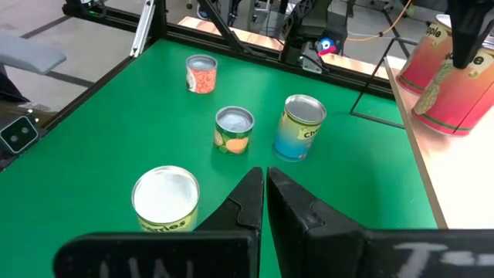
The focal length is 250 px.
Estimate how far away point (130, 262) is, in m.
0.04
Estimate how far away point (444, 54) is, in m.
0.34
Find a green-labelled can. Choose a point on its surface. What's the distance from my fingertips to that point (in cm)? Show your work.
Where the fingertips would meet: at (269, 180), depth ≈ 10.9 cm
Green-labelled can: at (234, 116), depth ≈ 42.7 cm
Ahead = object depth - fingertip depth = 42.7 - 10.9 = 31.8 cm
Right of the fingertips ≈ -2.9 cm
Down from the fingertips ≈ -5.4 cm
Distance = √(ahead² + right² + down²) = √(31.8² + (-2.9)² + (-5.4)²) = 32.4 cm
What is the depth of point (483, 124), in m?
0.35
